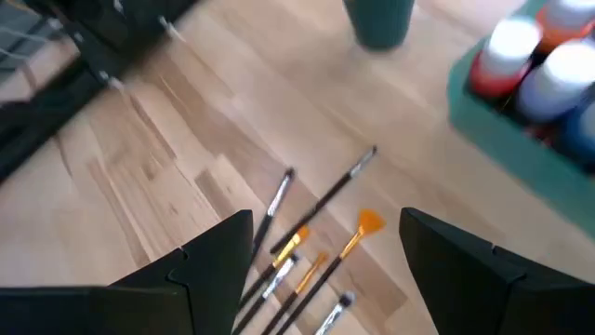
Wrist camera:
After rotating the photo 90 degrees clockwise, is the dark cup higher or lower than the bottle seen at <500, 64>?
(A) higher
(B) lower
A
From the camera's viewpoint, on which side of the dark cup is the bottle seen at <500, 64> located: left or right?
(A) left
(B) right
B
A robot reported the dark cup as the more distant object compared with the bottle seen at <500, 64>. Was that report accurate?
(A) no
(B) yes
B
